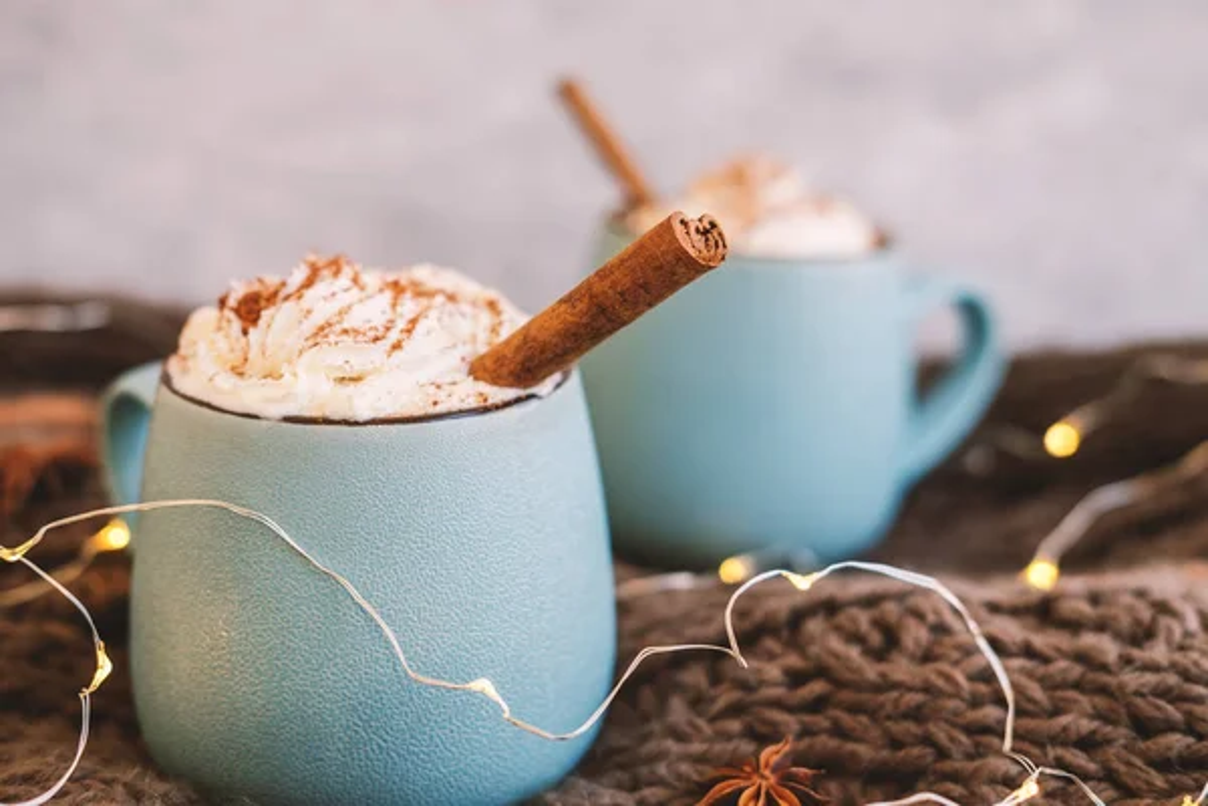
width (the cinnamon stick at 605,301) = 1.1 cm.
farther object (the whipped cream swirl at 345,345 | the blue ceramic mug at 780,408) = The blue ceramic mug.
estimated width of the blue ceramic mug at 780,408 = 10.5 cm.
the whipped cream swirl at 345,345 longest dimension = 7.1 cm.
